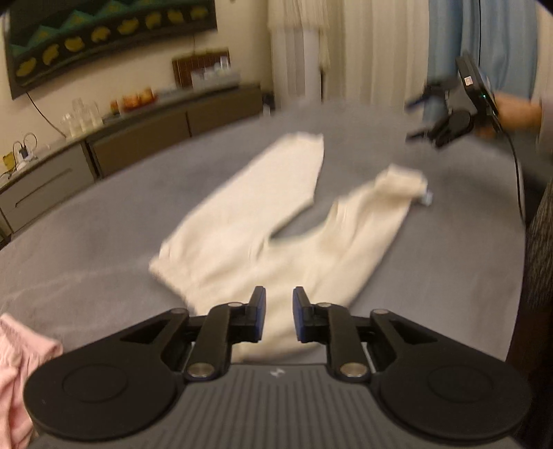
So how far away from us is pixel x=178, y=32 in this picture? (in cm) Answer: 113.8
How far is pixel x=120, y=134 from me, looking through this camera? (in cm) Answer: 104.8
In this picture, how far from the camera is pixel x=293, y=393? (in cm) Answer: 5.3
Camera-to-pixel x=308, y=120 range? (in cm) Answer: 60.6
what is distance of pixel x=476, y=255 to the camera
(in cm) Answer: 23.4
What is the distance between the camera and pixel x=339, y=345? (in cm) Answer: 7.1
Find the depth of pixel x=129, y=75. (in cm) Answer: 116.4
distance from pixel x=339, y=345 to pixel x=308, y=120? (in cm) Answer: 62.9
